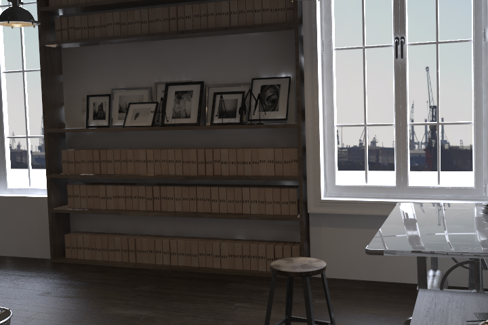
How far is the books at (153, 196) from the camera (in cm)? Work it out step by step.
Endpoints: (152, 186), (153, 210)
True size ~ 21.9 cm
Size in the image = sqrt((153 - 152)**2 + (210 - 186)**2) = 24 px
Focal length ~ 600 px
Distance from the camera = focal length * true size / size in the image = 600 * 21.9 / 24 = 547.5 cm
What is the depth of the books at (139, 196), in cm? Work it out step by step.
Endpoints: (139, 185), (139, 210)
True size ~ 22.4 cm
Size in the image = 210 - 185 = 25 px
Distance from the camera = focal length * true size / size in the image = 600 * 22.4 / 25 = 537.6 cm
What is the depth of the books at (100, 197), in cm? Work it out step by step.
Endpoints: (99, 185), (100, 209)
True size ~ 22.3 cm
Size in the image = sqrt((100 - 99)**2 + (209 - 185)**2) = 24 px
Distance from the camera = focal length * true size / size in the image = 600 * 22.3 / 24 = 557.5 cm
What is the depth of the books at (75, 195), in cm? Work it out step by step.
Endpoints: (76, 184), (76, 208)
True size ~ 23.4 cm
Size in the image = 208 - 184 = 24 px
Distance from the camera = focal length * true size / size in the image = 600 * 23.4 / 24 = 585.0 cm
